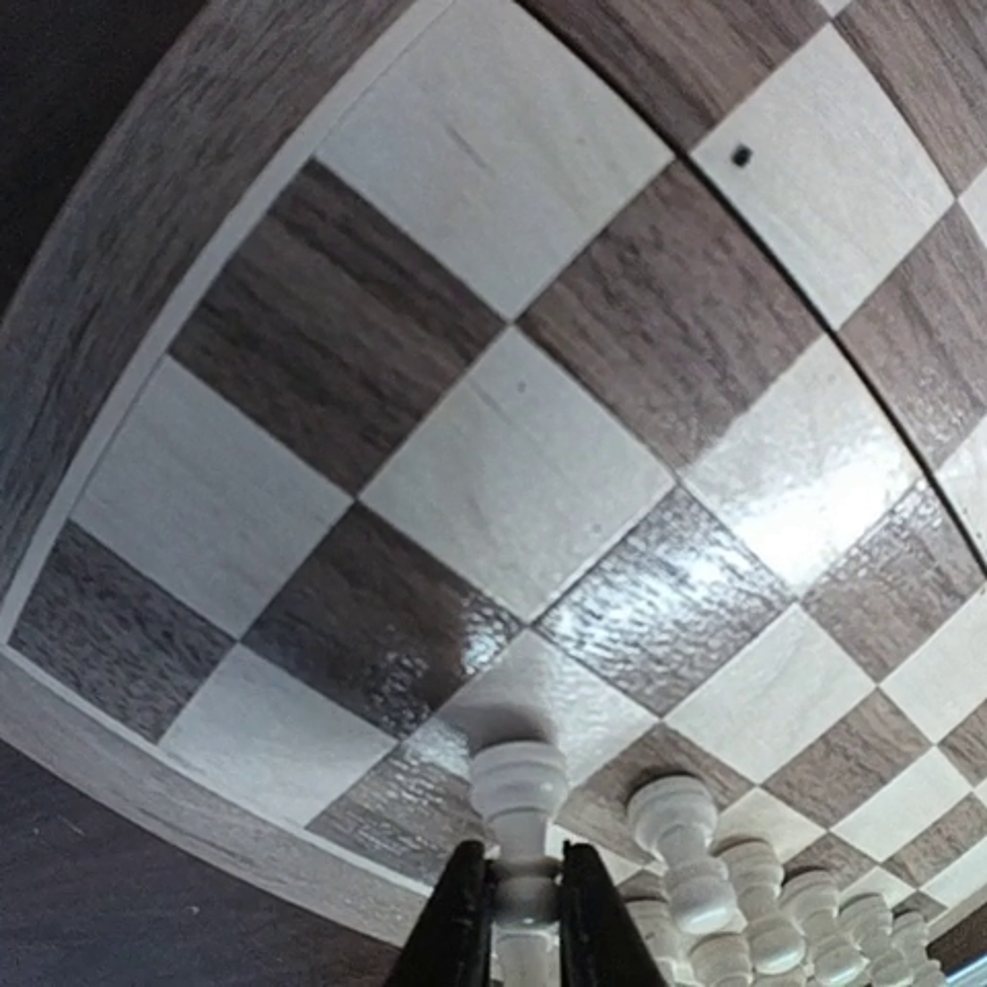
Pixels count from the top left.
In my own camera frame, to point at the pawn located at 778,951 I have to go down.
The range from the camera to the pawn located at 778,951 is 107mm.
The horizontal offset in the image from the tool tip to the pawn located at 778,951 is 47mm right.
